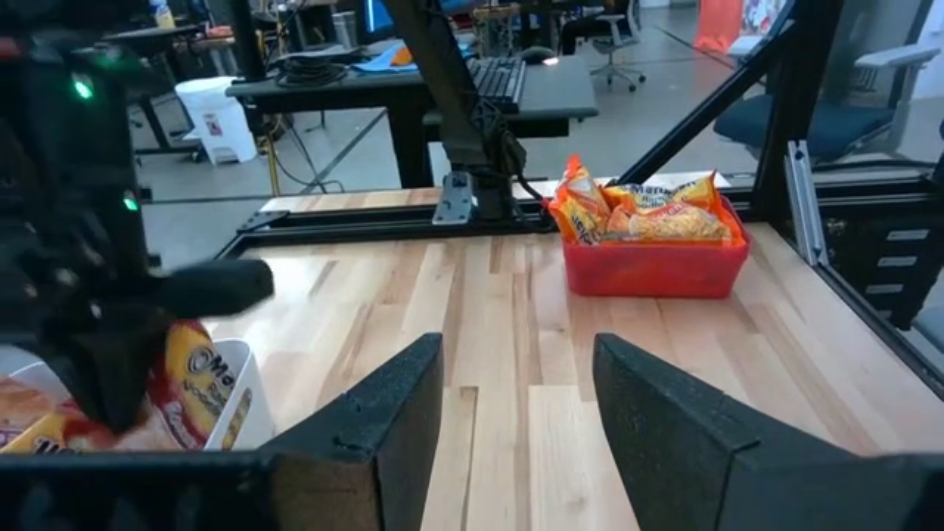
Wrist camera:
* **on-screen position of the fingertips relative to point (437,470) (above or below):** above
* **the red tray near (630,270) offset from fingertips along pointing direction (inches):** 14.5
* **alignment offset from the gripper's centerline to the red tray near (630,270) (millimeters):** right 148; down 114
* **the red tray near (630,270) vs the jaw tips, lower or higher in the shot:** higher
